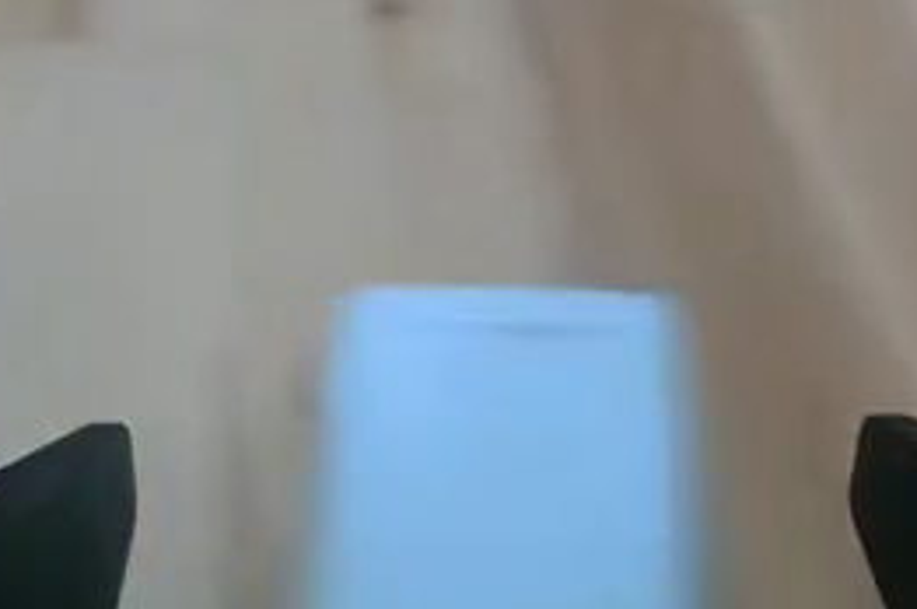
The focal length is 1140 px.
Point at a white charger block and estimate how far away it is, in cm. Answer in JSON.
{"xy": [505, 547], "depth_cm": 10.4}
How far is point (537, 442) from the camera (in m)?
0.110
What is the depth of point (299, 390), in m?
0.149
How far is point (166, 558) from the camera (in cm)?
13.5
